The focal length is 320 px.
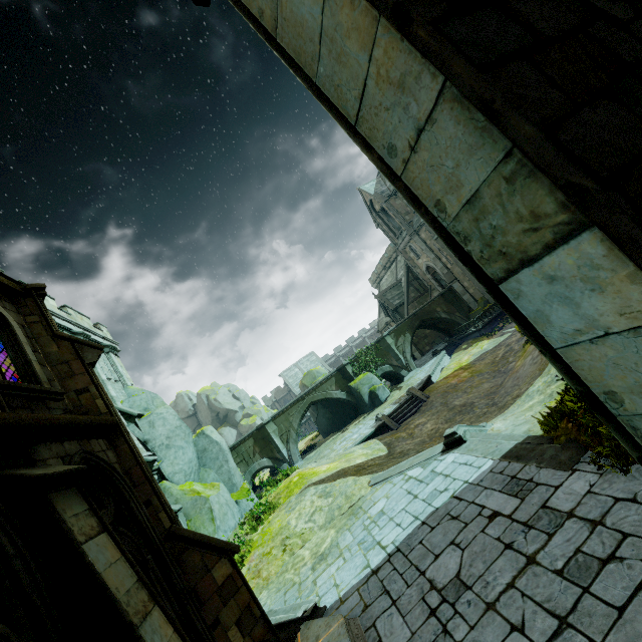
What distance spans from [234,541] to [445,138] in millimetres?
15838

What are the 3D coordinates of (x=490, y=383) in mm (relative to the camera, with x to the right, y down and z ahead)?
(9733, 3610, 18484)

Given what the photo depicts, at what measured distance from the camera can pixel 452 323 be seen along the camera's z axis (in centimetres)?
3494

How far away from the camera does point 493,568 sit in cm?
504

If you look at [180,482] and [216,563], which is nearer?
[216,563]

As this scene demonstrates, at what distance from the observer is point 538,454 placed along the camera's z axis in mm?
6836

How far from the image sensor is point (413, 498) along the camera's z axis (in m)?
8.86

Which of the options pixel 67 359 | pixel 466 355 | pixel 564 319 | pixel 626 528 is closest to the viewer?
pixel 564 319

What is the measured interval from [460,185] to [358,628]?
738 centimetres

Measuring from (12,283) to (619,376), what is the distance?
31.2 feet

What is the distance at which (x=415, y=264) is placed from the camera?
40312 millimetres

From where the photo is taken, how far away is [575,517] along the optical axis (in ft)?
16.0

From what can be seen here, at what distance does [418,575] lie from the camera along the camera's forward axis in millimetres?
6012

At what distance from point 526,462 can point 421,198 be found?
272 inches

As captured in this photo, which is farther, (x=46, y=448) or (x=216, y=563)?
(x=216, y=563)

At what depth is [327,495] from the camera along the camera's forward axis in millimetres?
13008

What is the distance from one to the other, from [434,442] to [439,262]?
86.8 ft

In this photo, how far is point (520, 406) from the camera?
11.6 m

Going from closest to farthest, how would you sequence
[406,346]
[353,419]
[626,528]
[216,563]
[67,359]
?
[626,528] → [216,563] → [67,359] → [353,419] → [406,346]

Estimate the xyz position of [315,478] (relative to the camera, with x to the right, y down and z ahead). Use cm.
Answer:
(-27, 760, 1544)

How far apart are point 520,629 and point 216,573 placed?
16.5 feet

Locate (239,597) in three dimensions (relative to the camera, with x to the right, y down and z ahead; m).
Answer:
(-1.55, 5.24, 6.09)
